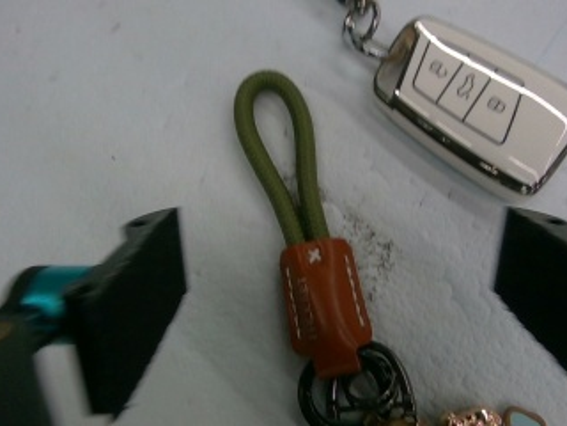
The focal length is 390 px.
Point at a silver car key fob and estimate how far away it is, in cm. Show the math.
Location: (481, 102)
Edges: (388, 55), (562, 157)
Size in the image = √((562 - 388)² + (157 - 55)²) = 202 px
Real size ≈ 6.4 cm
Depth = focal length · real size / size in the image = 390 · 6.4 / 202 = 12.4 cm
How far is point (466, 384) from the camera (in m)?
0.117
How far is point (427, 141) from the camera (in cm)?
12.9
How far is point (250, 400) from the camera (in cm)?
12.0
